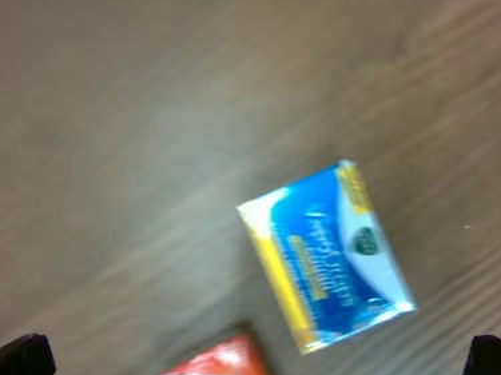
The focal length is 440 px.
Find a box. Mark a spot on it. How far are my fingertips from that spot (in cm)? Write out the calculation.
Where the fingertips would meet: pixel (251, 360), depth ≈ 9.5 cm
Box: pixel (314, 228), depth ≈ 29.7 cm
Ahead = object depth − fingertip depth = 29.7 − 9.5 = 20.2 cm
Right of the fingertips ≈ 4.3 cm
Down from the fingertips ≈ -1.6 cm
Total distance = √(ahead² + right² + down²) = √(20.2² + 4.3² + (-1.6)²) = 20.7 cm
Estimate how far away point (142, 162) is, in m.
0.329
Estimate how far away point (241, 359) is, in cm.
29.6
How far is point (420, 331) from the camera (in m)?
0.322
